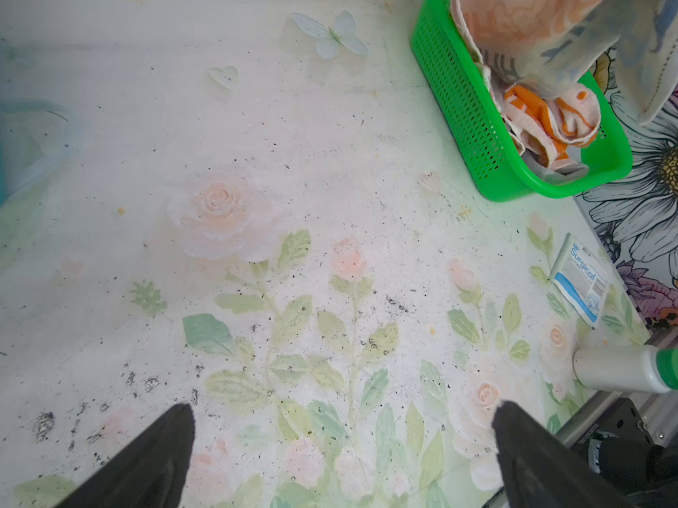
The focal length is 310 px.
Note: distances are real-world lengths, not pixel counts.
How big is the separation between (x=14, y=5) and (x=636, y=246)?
3.046 feet

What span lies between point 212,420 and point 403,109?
1.437ft

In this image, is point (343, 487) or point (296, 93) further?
point (296, 93)

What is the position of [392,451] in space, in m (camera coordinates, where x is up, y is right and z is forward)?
(-0.184, 0.054, 0.315)

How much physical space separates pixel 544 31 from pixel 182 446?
497 mm

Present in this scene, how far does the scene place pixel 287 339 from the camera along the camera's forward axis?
0.313 metres

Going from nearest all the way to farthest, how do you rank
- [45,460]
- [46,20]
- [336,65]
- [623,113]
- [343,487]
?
[45,460] < [343,487] < [46,20] < [336,65] < [623,113]

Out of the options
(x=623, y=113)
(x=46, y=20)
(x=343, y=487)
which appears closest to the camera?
(x=343, y=487)

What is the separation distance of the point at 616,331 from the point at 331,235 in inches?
18.60

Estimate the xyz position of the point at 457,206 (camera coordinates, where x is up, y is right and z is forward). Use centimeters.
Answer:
(6.4, 17.0, 44.0)

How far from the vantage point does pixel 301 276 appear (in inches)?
13.24

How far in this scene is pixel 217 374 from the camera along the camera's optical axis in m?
0.285

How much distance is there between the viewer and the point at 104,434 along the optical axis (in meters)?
0.249

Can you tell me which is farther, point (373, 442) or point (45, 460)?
point (373, 442)

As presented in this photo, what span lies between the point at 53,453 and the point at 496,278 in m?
0.480

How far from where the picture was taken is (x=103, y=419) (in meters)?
0.251

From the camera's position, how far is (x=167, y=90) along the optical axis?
1.143 ft

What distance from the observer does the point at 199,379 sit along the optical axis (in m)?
0.279

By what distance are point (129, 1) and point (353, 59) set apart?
28.5 centimetres

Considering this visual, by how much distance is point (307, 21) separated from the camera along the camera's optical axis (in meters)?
0.452

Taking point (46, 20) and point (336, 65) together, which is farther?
point (336, 65)

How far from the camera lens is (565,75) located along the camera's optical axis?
397mm

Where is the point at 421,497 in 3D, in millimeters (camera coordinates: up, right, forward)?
(-224, 82, 311)
